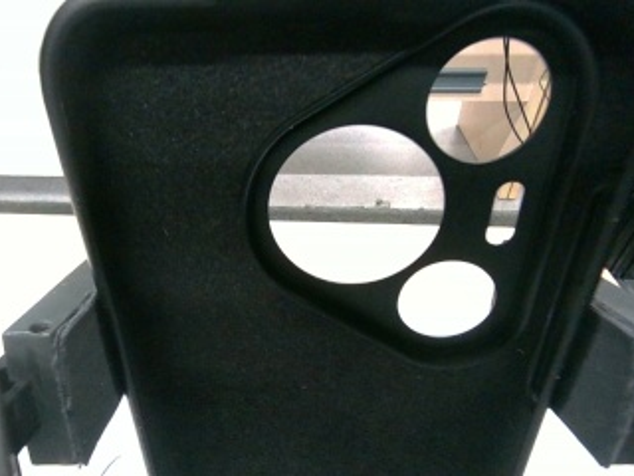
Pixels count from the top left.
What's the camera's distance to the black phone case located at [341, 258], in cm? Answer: 28.8 cm
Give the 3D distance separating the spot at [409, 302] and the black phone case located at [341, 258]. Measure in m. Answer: 0.058 m
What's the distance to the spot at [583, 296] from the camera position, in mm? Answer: 69 mm
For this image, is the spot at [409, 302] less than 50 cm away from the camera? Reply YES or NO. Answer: YES
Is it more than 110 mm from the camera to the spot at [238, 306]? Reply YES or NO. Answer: NO
